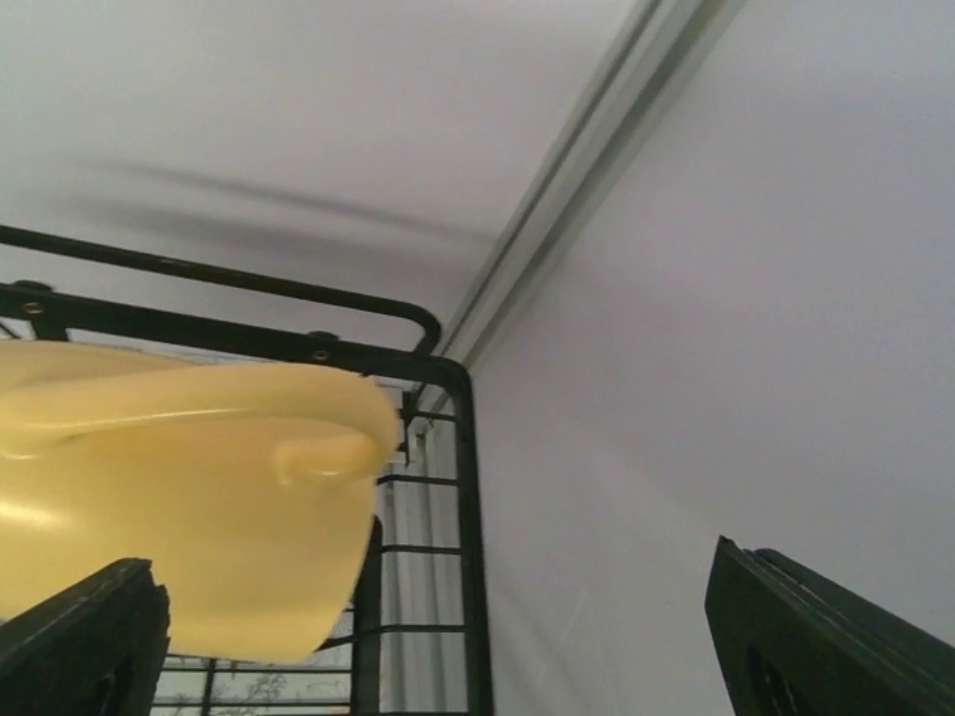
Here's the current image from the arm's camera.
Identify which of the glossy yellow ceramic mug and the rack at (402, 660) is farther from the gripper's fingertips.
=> rack
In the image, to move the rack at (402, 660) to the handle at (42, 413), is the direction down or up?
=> up
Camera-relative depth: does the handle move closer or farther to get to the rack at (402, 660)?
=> farther
